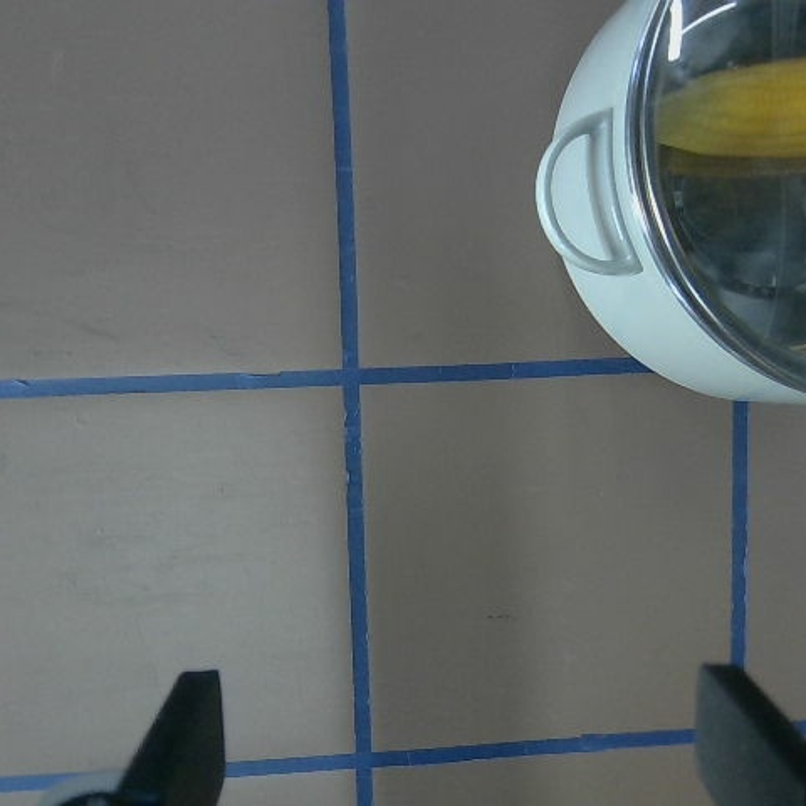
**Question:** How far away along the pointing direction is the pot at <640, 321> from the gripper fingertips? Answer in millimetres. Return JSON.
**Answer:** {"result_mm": 222}

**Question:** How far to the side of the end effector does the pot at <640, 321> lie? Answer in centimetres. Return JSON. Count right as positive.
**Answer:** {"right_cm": 10.7}

